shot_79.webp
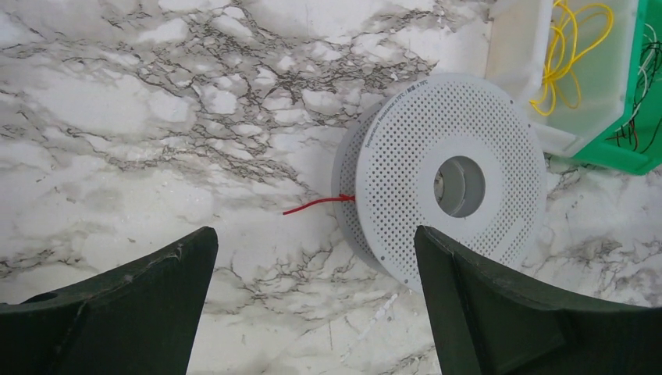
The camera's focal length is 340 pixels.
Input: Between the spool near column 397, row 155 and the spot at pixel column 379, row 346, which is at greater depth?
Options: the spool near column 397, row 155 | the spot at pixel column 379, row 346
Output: the spot at pixel column 379, row 346
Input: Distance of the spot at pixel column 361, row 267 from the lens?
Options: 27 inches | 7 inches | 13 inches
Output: 13 inches
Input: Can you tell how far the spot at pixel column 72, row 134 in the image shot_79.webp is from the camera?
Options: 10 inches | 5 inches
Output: 10 inches
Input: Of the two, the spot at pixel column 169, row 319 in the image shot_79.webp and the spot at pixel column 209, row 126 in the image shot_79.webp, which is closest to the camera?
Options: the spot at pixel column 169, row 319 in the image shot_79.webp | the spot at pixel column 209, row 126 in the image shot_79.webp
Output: the spot at pixel column 169, row 319 in the image shot_79.webp
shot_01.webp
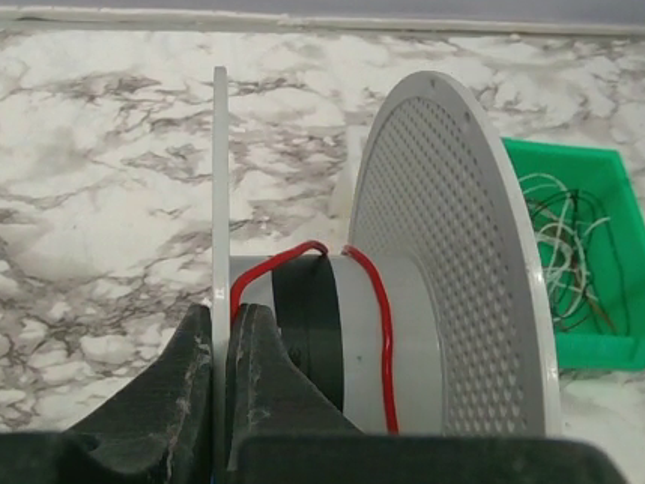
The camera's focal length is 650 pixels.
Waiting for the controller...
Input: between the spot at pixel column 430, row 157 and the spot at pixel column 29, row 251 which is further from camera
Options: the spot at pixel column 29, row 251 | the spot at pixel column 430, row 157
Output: the spot at pixel column 29, row 251
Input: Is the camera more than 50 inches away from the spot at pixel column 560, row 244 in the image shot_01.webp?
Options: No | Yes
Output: No
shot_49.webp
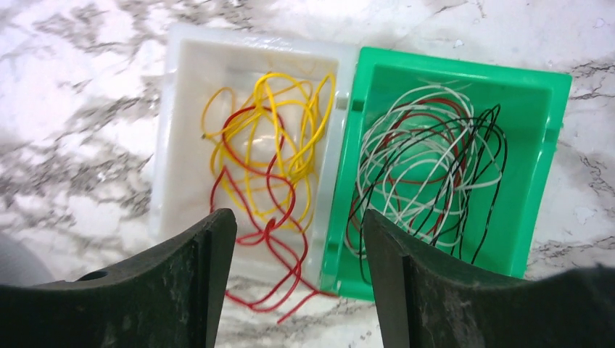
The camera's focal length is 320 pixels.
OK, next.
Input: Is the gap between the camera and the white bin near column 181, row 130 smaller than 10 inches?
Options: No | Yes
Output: Yes
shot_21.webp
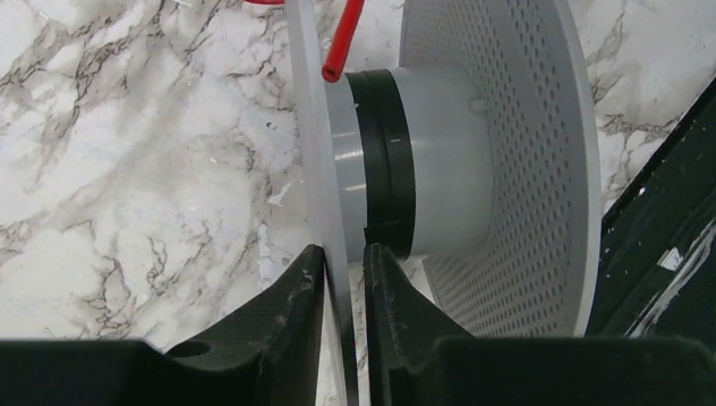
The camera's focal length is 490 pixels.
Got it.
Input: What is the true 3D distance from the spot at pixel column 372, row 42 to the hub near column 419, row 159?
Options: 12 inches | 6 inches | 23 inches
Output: 6 inches
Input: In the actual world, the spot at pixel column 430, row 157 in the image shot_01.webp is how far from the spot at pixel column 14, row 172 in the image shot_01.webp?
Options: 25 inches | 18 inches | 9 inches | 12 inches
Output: 18 inches
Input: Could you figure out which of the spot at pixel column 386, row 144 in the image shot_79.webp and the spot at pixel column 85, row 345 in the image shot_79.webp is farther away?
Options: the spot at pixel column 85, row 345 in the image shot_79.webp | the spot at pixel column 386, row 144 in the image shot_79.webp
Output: the spot at pixel column 386, row 144 in the image shot_79.webp
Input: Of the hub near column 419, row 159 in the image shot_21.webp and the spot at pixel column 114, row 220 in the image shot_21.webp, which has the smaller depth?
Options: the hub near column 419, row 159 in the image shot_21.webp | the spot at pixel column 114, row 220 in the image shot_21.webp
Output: the hub near column 419, row 159 in the image shot_21.webp
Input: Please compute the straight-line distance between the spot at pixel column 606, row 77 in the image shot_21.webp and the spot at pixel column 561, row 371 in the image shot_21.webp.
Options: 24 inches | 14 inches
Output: 14 inches
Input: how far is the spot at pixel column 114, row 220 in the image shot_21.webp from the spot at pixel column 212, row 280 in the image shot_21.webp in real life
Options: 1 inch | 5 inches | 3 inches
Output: 3 inches
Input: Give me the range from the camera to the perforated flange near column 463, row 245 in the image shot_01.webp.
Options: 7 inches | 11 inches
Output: 7 inches
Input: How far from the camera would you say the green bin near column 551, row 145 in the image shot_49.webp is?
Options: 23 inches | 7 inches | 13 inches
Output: 7 inches
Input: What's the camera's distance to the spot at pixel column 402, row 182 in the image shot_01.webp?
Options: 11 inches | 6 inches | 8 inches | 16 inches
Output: 8 inches
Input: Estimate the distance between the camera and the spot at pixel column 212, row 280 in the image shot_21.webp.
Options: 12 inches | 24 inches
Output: 12 inches
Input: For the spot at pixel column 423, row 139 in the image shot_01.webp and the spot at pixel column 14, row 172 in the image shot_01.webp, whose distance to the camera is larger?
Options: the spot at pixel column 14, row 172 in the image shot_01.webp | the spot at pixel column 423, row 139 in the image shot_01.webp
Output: the spot at pixel column 14, row 172 in the image shot_01.webp
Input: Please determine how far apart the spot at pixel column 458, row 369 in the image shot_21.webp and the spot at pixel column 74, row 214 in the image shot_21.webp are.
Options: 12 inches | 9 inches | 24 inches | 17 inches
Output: 12 inches
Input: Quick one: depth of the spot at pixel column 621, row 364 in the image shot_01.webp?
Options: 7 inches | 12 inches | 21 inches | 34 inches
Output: 21 inches
